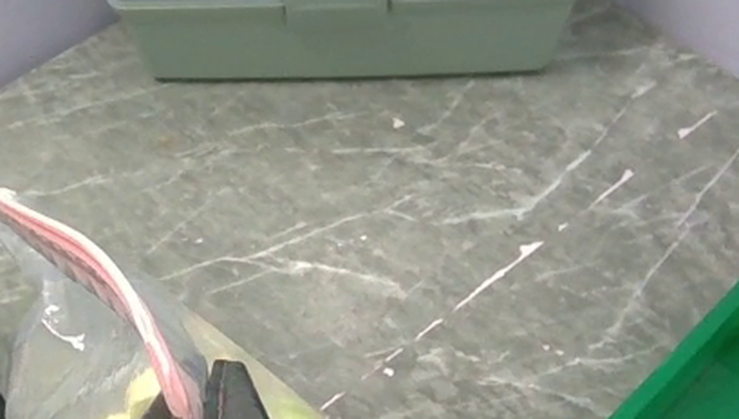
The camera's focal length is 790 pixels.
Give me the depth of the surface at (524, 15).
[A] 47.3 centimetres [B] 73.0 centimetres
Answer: [B] 73.0 centimetres
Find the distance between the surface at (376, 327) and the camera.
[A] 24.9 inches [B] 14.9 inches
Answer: [A] 24.9 inches
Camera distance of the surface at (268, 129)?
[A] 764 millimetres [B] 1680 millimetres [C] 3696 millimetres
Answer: [A] 764 millimetres
